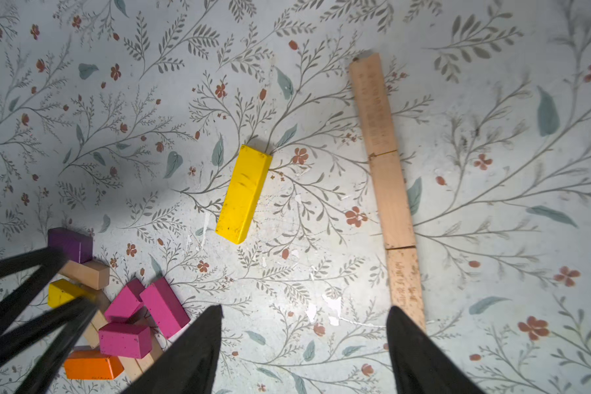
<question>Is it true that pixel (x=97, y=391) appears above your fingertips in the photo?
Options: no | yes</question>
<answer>no</answer>
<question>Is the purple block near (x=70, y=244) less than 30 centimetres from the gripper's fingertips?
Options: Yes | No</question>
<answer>No</answer>
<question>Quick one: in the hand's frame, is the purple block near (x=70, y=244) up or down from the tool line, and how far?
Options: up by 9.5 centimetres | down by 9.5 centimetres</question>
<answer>down by 9.5 centimetres</answer>
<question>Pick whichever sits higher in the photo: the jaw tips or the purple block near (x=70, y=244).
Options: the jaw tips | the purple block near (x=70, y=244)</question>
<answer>the purple block near (x=70, y=244)</answer>
